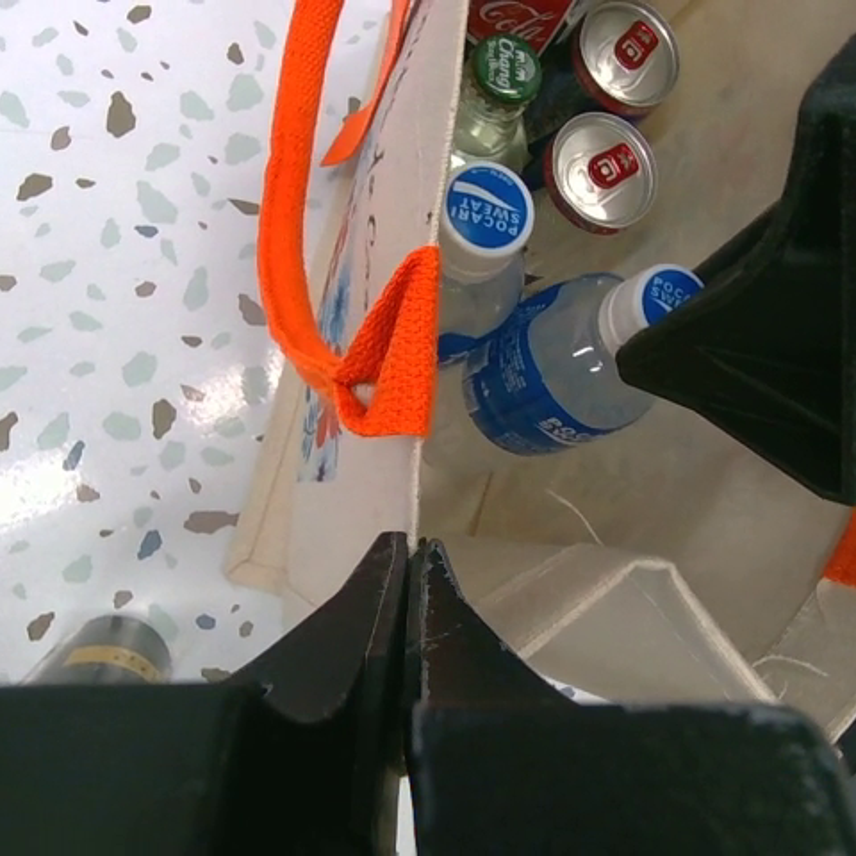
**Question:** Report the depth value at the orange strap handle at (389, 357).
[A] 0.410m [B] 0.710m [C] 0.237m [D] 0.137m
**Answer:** [D]

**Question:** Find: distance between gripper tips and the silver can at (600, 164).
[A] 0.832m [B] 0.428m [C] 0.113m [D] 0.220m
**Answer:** [D]

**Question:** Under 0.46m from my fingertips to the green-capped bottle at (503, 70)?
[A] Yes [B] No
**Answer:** [A]

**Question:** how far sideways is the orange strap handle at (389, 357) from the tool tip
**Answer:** left 0.004m

